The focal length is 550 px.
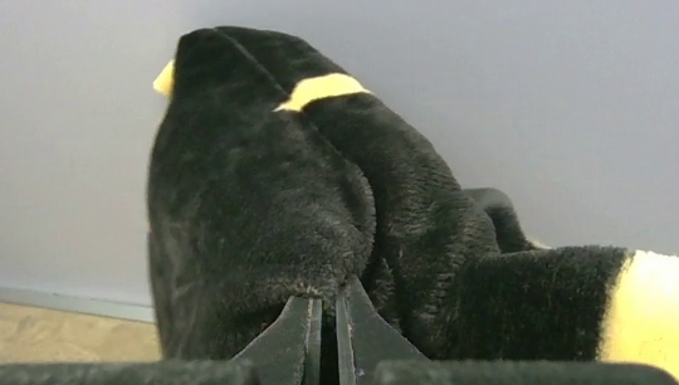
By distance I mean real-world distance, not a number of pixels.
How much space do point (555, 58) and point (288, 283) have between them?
1.153 feet

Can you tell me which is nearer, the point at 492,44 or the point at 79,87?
the point at 492,44

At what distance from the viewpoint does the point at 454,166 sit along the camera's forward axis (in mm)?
496

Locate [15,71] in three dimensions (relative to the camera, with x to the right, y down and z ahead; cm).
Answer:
(-31.4, -11.8, 52.3)

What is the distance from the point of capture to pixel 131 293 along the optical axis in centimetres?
71.4

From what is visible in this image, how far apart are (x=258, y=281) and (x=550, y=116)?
37.4cm

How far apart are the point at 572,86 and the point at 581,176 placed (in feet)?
0.31

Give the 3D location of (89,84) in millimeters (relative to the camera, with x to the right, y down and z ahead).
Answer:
(-238, -102, 516)

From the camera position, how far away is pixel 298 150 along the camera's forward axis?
7.22 inches

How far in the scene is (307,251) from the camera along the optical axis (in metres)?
0.14

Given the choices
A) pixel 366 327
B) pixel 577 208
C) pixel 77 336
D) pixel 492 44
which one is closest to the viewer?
pixel 366 327

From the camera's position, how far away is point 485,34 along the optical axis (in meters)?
0.40

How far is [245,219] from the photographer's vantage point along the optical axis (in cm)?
15.7

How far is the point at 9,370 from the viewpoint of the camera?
35 mm

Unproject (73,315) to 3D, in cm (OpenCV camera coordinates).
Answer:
(-34.2, 15.7, 69.7)

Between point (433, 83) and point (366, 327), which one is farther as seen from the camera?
point (433, 83)

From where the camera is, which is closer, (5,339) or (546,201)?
(546,201)

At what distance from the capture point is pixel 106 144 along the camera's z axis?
0.56 m

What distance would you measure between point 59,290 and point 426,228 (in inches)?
28.33

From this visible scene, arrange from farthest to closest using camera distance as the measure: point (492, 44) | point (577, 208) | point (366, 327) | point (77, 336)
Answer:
point (77, 336), point (577, 208), point (492, 44), point (366, 327)

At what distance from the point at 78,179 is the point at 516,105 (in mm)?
468

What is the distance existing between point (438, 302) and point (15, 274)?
776 mm

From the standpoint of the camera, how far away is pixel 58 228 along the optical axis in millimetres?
670
